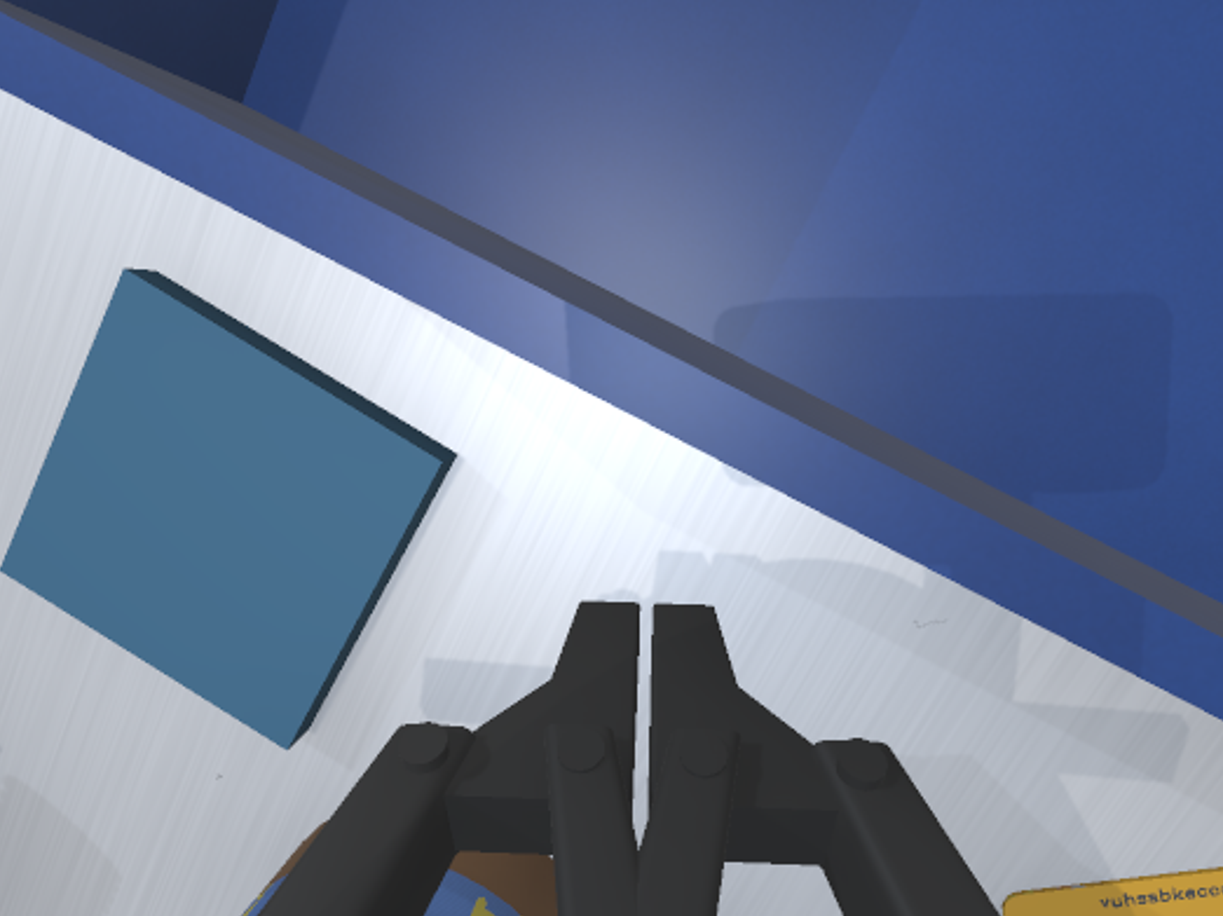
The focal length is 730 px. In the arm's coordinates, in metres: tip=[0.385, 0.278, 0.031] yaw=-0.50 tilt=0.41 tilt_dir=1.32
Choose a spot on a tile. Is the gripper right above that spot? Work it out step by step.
Tile: at (221, 507)
Going straight down, the gripper lands at: (667, 553)
Gap right in the picture ≈ -0.075 m
Gap up in the picture ≈ 0.004 m
Picture right, in the arm's axes = (cos(yaw), sin(yaw)) = (cos(-0.50), sin(-0.50)) = (0.878, -0.479)
Picture up, in the arm's axes = (-sin(yaw), cos(yaw)) = (0.479, 0.878)
Move = gap right × picture right + gap up × picture up = -0.075 × (0.878, -0.479) + 0.004 × (0.479, 0.878) = (-0.064, 0.039) m
Goal = tip + move = (0.385, 0.278) + (-0.064, 0.039) = (0.321, 0.317) m
Distance to move = √((-0.064)² + 0.039²) = 0.075 m
Lined up (within 0.02 m)? 0.075 ≥ 0.02, so no
